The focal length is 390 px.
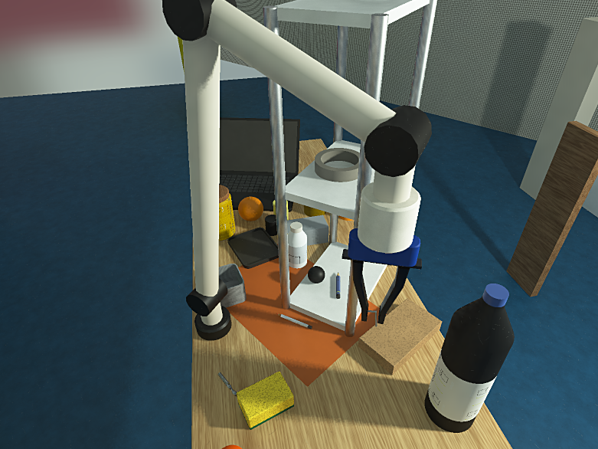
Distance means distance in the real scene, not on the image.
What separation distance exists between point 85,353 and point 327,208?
1.57 m

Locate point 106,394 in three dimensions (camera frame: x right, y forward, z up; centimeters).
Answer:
(-78.2, 158.6, -68.7)

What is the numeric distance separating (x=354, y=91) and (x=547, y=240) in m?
1.76

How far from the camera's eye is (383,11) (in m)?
0.50

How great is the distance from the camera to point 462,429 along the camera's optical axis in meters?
0.68

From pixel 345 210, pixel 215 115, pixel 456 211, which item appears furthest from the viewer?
pixel 456 211

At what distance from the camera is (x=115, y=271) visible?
7.095 ft

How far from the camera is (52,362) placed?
1706mm

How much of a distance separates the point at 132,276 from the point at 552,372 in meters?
2.05

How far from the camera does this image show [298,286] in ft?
3.14

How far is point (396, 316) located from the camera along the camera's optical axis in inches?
33.92

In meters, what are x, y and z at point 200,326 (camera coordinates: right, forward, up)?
(-0.212, 0.840, -0.220)

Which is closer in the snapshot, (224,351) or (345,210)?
(345,210)

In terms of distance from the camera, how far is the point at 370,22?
49.2cm

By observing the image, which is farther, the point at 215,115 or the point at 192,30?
the point at 215,115

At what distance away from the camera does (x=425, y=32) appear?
695 mm

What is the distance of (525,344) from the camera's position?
174.3 cm

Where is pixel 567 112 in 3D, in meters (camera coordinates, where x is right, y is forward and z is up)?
(1.594, 2.314, 0.665)

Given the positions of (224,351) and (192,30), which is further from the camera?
(224,351)

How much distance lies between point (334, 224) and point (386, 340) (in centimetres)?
35.0

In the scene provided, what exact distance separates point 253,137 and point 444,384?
3.393 ft

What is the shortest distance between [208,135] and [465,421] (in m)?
0.63

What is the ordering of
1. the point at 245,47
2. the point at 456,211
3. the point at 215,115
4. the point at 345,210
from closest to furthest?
1. the point at 245,47
2. the point at 215,115
3. the point at 345,210
4. the point at 456,211
